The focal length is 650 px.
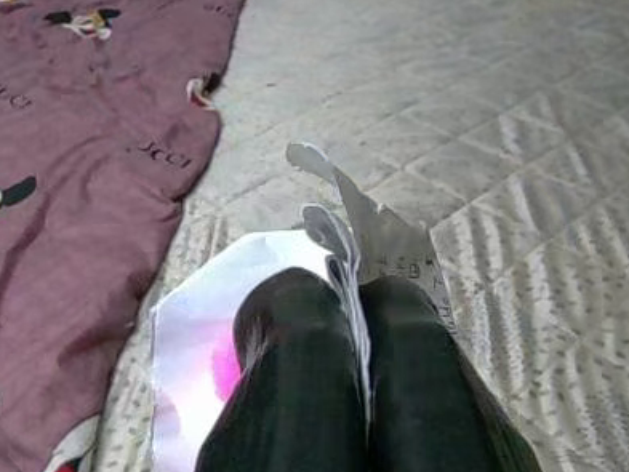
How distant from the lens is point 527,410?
0.500m

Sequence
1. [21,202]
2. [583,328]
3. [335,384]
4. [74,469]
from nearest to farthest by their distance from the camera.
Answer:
[335,384], [74,469], [583,328], [21,202]

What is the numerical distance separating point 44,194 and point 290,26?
1.706ft

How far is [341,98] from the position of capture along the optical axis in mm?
886

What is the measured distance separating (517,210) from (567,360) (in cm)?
19.7

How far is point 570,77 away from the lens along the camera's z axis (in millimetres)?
885

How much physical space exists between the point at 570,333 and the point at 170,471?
0.512 metres

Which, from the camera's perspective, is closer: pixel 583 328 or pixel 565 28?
pixel 583 328

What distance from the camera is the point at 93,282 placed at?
602 millimetres

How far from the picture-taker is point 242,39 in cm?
104.7

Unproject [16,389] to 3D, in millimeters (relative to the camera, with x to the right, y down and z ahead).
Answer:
(-238, 123, 509)

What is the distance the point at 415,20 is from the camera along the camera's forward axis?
3.463 ft

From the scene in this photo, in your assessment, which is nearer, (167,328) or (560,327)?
(167,328)

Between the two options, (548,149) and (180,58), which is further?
(180,58)

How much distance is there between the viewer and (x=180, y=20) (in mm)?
1060

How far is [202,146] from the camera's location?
0.803 metres

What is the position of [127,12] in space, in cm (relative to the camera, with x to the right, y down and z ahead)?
(-31.1, -36.9, 109.2)

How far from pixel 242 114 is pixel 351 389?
82.7 centimetres

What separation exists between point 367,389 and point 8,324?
57.9 centimetres

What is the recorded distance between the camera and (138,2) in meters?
1.113

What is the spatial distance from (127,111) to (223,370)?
2.624 ft

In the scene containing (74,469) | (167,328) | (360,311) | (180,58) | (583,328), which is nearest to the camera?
(360,311)

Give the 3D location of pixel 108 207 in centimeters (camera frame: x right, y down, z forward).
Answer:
(-22.5, -3.1, 70.6)
